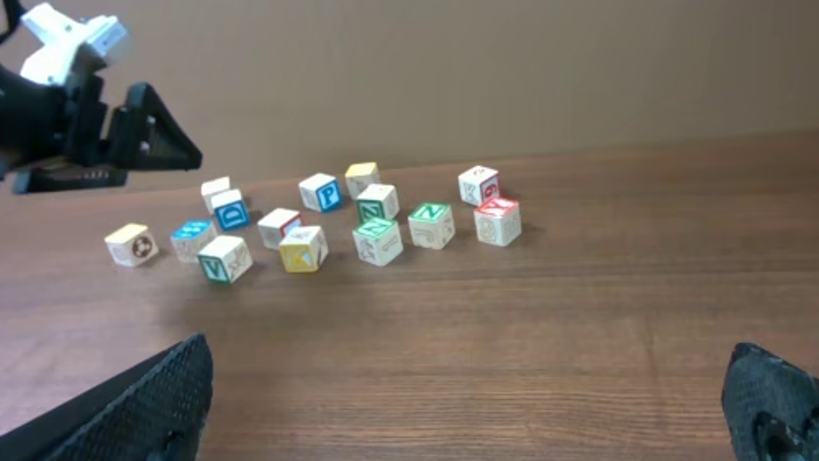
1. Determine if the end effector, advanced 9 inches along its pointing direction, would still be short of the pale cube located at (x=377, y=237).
Yes
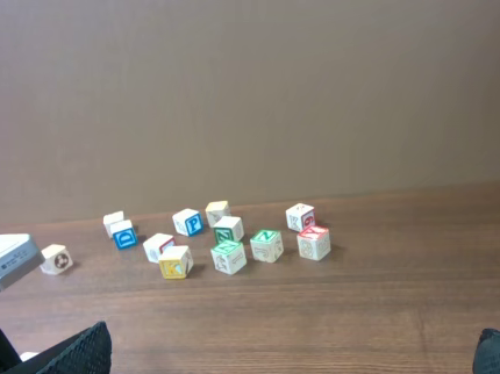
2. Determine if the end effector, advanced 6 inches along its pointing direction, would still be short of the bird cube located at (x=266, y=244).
Yes
